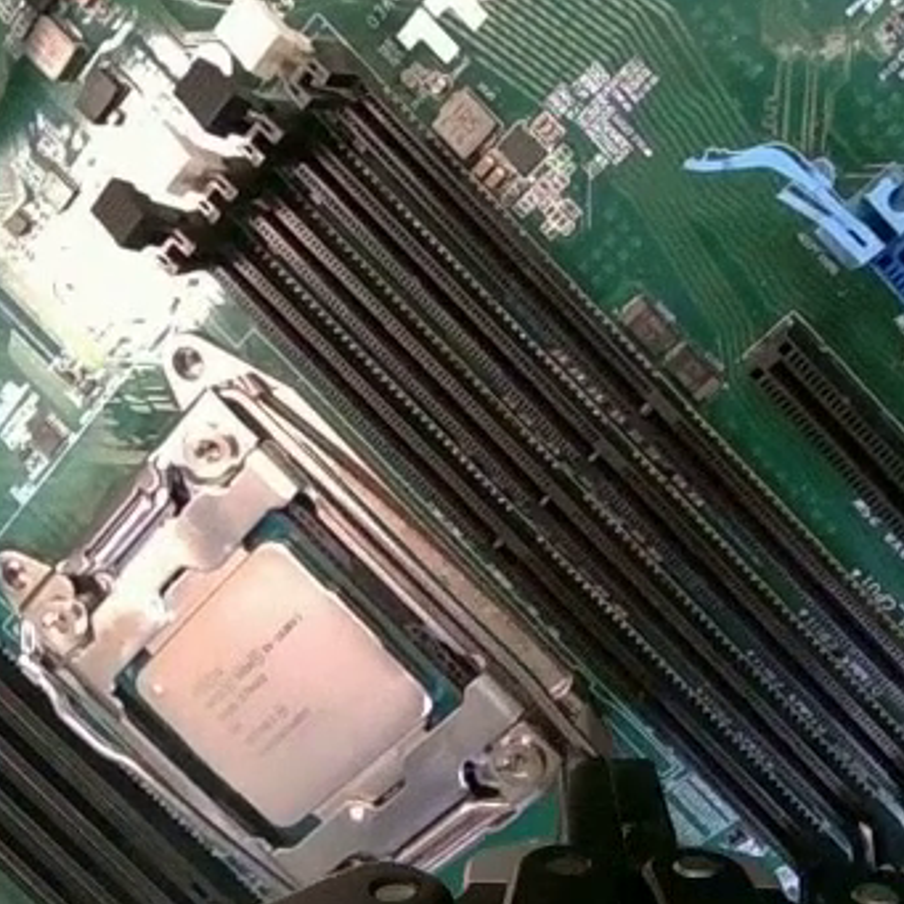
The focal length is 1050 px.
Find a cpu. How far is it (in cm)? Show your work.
Location: (274, 666)
Endpoints: (176, 588), (365, 770)
Apparent span = √((365 − 176)² + (770 − 588)²) = 262 px
Actual span ≈ 4.4 cm
Depth = focal length × actual span / apparent span = 1050 × 4.4 / 262 = 17.6 cm
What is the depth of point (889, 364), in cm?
14.2
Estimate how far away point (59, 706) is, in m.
0.191
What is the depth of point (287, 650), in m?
0.170
